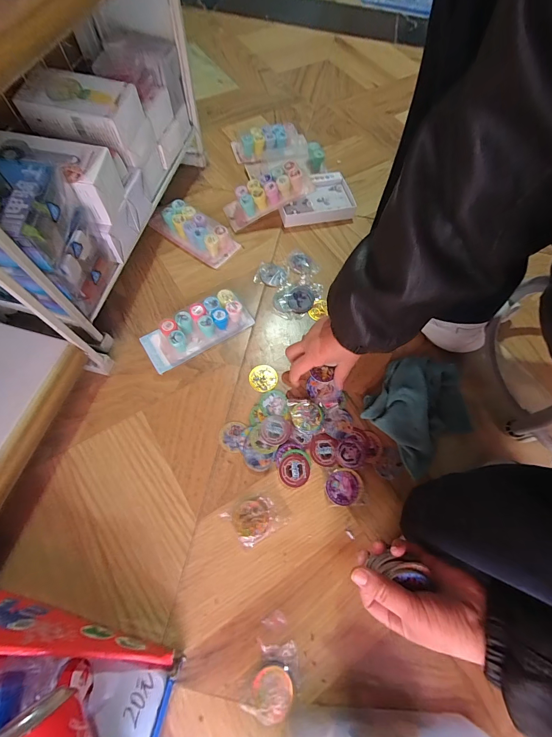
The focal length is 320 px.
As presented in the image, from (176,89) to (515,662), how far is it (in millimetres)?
838

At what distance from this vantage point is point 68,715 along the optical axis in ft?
0.82

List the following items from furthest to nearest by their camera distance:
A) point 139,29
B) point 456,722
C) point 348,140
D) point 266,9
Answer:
1. point 266,9
2. point 348,140
3. point 139,29
4. point 456,722

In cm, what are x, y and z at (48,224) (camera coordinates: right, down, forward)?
(-24.7, -15.6, 34.2)

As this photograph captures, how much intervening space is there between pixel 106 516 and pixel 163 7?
0.73 metres

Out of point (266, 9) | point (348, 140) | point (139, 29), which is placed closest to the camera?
point (139, 29)

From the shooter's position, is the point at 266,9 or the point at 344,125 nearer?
the point at 344,125

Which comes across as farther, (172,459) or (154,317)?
(154,317)

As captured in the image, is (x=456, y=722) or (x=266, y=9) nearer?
(x=456, y=722)

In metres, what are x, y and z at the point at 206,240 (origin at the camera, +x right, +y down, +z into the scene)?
(-0.126, -0.231, 0.569)

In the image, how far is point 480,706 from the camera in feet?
1.18

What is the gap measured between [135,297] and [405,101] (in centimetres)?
86.4

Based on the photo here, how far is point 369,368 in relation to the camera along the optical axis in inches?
20.50

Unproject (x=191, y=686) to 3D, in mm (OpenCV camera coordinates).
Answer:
(-95, 357, 354)

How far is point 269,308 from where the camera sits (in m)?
0.57

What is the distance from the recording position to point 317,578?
1.334ft

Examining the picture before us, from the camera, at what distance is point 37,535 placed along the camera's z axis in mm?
403

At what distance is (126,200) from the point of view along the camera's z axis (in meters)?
0.46

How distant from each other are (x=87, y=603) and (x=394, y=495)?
41.6cm

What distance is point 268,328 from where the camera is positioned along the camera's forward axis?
1.791ft

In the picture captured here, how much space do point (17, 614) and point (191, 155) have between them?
31.66 inches

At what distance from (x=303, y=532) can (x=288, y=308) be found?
35.4cm

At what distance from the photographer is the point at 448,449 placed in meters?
0.48
